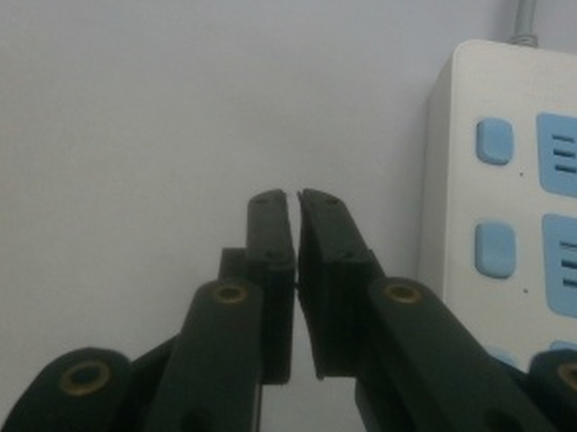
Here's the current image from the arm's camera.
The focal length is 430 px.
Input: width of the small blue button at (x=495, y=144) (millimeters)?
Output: 13 millimeters
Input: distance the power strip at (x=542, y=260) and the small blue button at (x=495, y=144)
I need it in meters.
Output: 0.043 meters
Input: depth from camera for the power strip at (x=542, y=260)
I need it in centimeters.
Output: 13.7 centimeters
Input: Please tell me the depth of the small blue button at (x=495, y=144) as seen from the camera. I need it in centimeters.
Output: 15.3 centimeters
